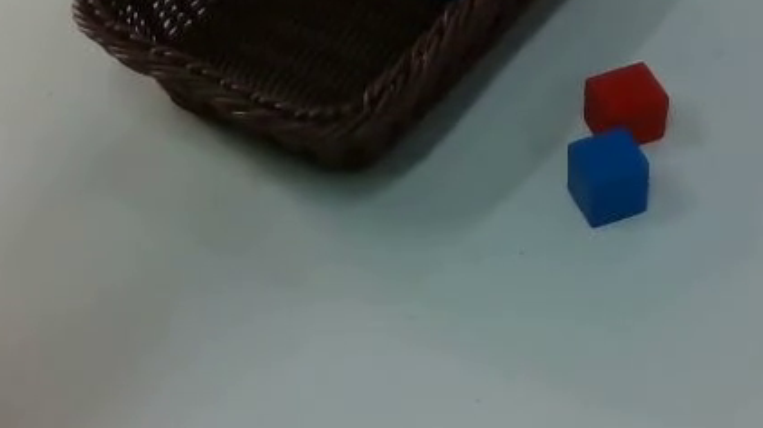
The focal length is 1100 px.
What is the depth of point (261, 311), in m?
0.502
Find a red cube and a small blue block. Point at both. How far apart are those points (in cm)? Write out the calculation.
Red cube: at (626, 98), depth ≈ 52.5 cm
Small blue block: at (606, 161), depth ≈ 49.6 cm
Offset across the image ≈ 3.6 cm
Depth offset = 52.5 − 49.6 = 2.9 cm
Total distance = √(offset across the image² + depth offset²) = √(3.6² + 2.9²) = 4.6 cm
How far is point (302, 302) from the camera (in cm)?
50.2
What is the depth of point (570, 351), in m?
0.465
